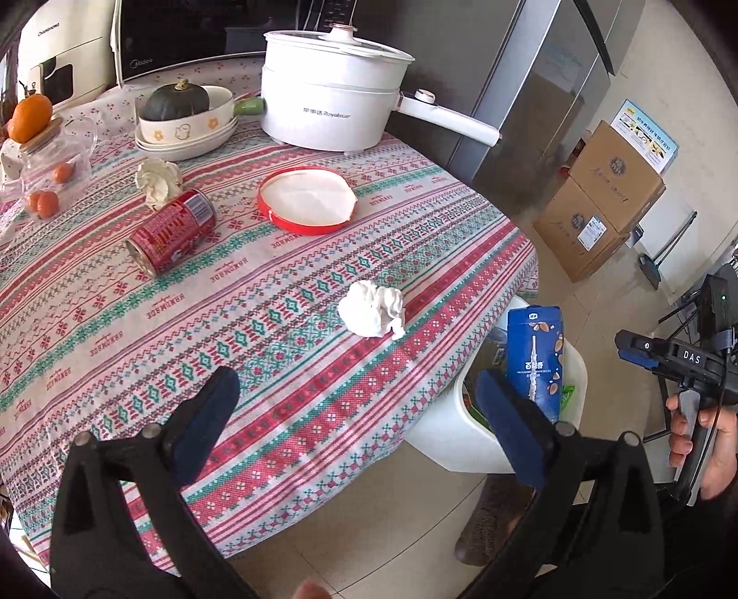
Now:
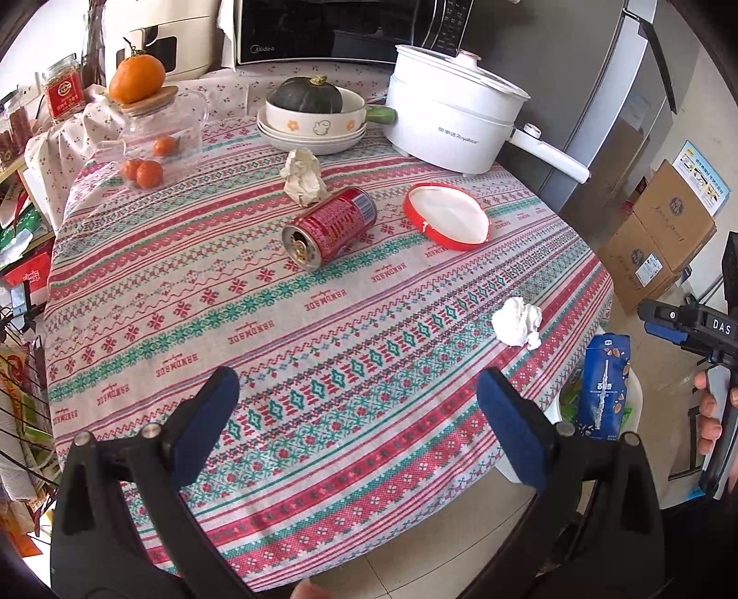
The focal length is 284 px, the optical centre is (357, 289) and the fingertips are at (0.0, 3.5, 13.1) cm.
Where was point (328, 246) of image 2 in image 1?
[157, 254]
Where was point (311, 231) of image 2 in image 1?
[140, 241]
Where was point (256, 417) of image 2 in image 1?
[108, 422]
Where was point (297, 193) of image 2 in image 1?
[151, 203]
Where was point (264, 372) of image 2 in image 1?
[114, 379]
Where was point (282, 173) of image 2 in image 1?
[139, 186]
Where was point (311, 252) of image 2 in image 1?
[146, 262]
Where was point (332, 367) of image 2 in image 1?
[165, 372]
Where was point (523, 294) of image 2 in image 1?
[393, 275]
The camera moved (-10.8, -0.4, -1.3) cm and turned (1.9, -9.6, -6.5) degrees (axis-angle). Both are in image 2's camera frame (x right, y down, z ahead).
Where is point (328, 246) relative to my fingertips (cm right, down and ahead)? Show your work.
Same point in image 1: (157, 254)
Lens distortion: too large to triangulate
Depth by eye ≈ 23.8 cm
Right of the camera = (x − centre x) × depth ÷ focal length = (328 − 357) × 23.8 ÷ 284 = -2.4 cm
Down from the camera = (y − centre y) × depth ÷ focal length = (246 − 289) × 23.8 ÷ 284 = -3.6 cm
From the fingertips = (right, down, depth) − fingertips = (-2.4, -3.6, 23.8) − (0.0, 3.5, 13.1) = (-2.4, -7.1, 10.7) cm
Would the fingertips close on that exact spot? no
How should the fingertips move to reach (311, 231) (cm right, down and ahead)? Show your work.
Same point in image 1: (140, 241)
Lens distortion: too large to triangulate
Depth by eye ≈ 23.0 cm
Right of the camera ≈ -3.8 cm
Down from the camera ≈ -4.9 cm
From the fingertips = (right, down, depth) − fingertips = (-3.8, -4.9, 23.0) − (0.0, 3.5, 13.1) = (-3.8, -8.4, 9.9) cm
Would the fingertips close on that exact spot? no
